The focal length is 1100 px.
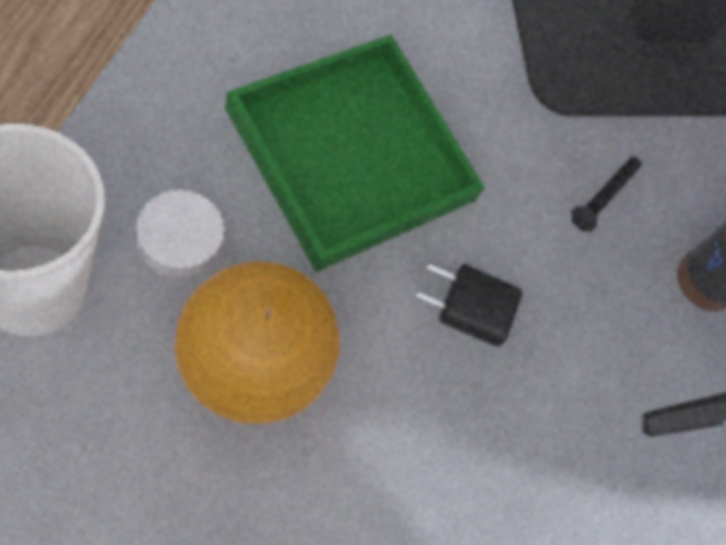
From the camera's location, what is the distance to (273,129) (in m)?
0.66

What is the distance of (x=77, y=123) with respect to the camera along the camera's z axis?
63.7 cm

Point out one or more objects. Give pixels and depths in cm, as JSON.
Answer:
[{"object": "bolt", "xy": [605, 197], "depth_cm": 67.2}, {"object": "tray", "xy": [352, 149], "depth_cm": 66.1}]

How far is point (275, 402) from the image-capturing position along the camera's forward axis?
21.31 inches

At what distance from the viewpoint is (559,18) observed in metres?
0.72

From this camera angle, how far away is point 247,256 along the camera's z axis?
2.057 feet

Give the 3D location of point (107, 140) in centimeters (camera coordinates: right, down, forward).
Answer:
(-14.3, -7.5, 63.7)

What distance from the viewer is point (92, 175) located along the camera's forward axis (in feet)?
1.66

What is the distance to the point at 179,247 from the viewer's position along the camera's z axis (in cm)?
60.6

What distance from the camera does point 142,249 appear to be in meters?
0.60

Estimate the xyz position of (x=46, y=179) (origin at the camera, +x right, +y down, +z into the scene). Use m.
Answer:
(-0.150, -0.045, 0.542)
